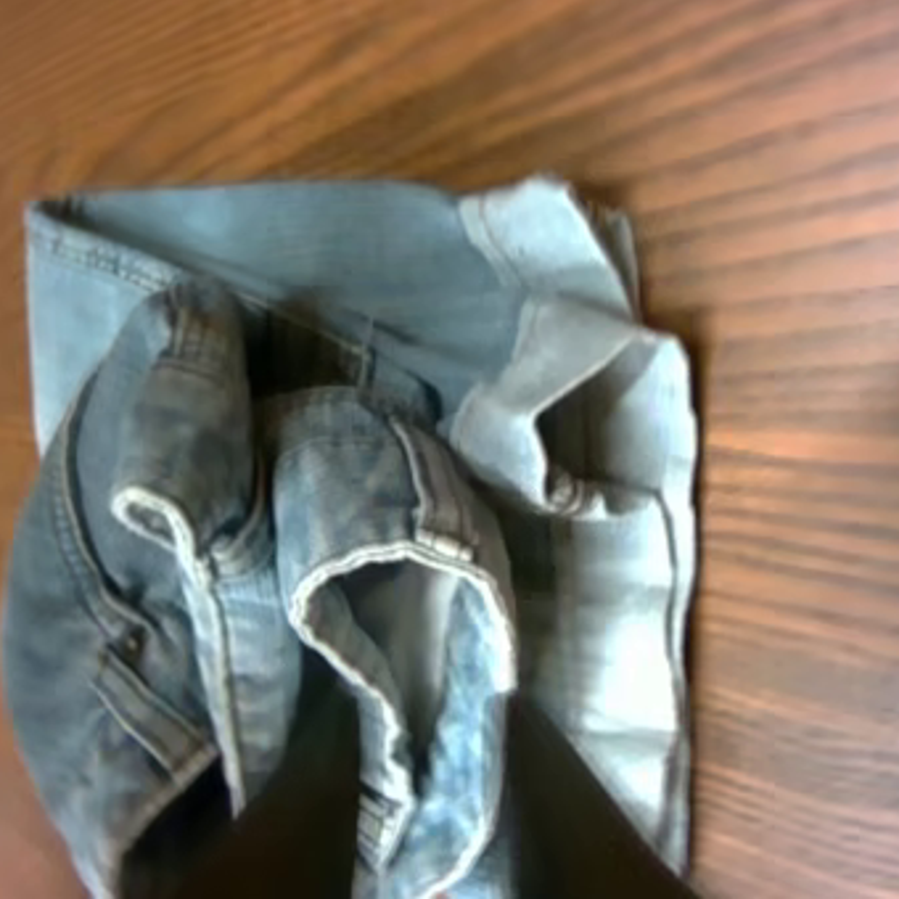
Left/right offset of the denim with respect to the end effector?
left by 1.5 centimetres
Along the approach axis only, how far from the fingertips to the denim?
10.7 centimetres
